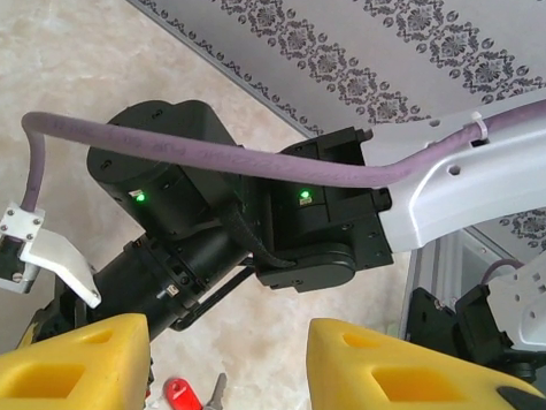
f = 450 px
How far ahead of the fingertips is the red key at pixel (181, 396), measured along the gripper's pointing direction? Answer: Measured along the approach axis, the fingertips are short of the red key at pixel (181, 396) by 186 mm.
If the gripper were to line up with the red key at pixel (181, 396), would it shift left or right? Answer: The red key at pixel (181, 396) is positioned to the gripper's left.
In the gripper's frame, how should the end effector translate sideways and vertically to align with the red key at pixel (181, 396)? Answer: The sideways and vertical offset from the gripper's axis to the red key at pixel (181, 396) is 39 mm to the left and 260 mm down.
